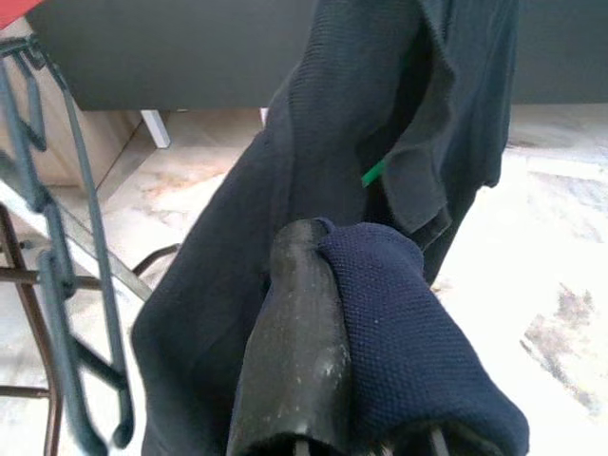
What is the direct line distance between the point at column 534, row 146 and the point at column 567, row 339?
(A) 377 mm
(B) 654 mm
(B)

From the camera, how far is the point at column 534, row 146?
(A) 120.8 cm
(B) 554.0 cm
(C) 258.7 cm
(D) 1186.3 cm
(A)

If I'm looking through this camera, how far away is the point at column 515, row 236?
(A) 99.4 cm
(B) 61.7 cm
(A)

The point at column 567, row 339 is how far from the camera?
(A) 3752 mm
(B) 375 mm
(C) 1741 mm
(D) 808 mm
(D)

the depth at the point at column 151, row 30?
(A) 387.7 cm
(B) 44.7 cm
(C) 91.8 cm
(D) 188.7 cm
(C)

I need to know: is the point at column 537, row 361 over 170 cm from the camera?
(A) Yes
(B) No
(B)

